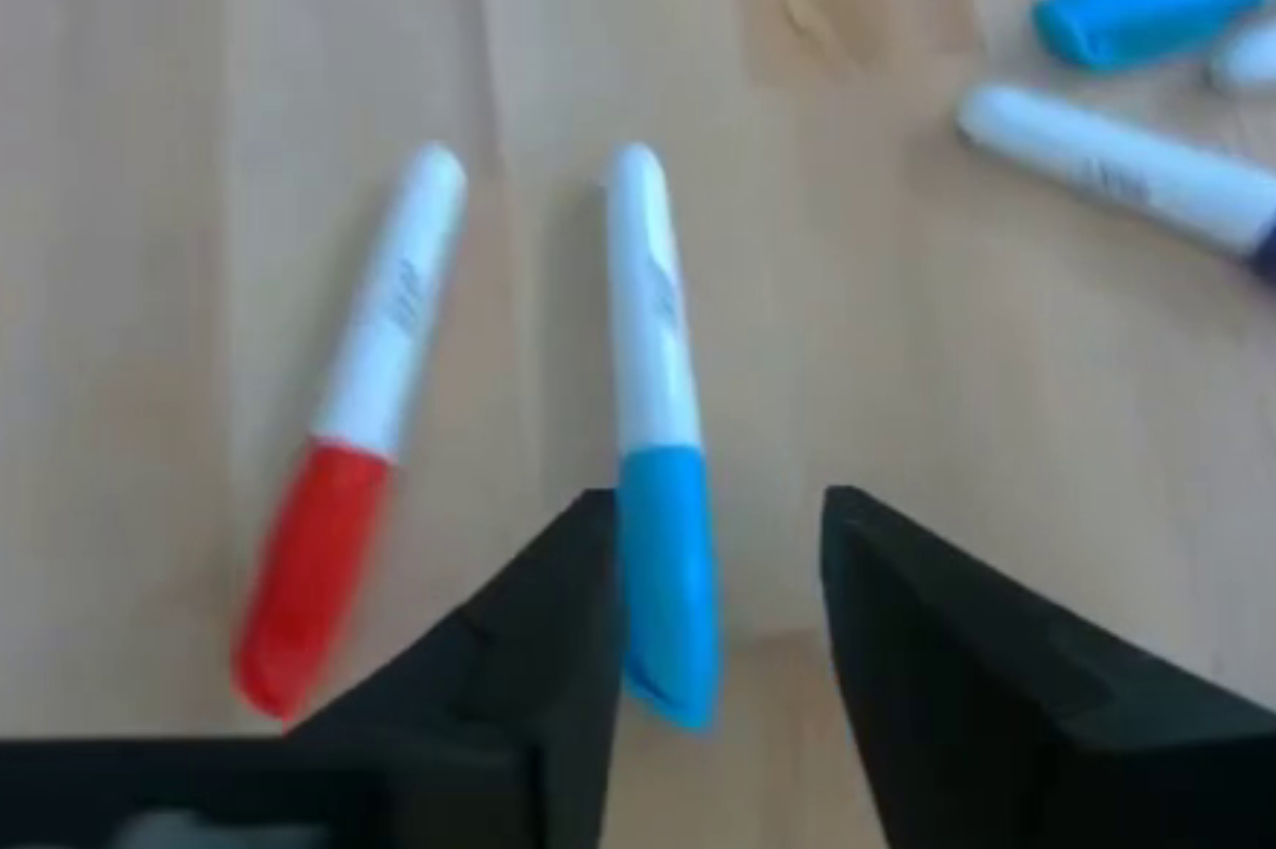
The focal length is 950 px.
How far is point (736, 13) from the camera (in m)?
0.17
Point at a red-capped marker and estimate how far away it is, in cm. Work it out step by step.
Position in the image: (344, 443)
Opposite edges: (267, 712), (437, 147)
Span in the image = √((437 − 267)² + (712 − 147)²) = 590 px
Real span ≈ 9.1 cm
Distance from the camera = focal length × real span / span in the image = 950 × 9.1 / 590 = 14.7 cm
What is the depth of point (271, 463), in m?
0.15
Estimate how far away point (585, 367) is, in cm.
15.0
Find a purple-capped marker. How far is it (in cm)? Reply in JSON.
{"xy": [1251, 207], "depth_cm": 14.6}
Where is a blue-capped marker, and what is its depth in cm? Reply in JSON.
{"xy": [655, 428], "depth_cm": 13.8}
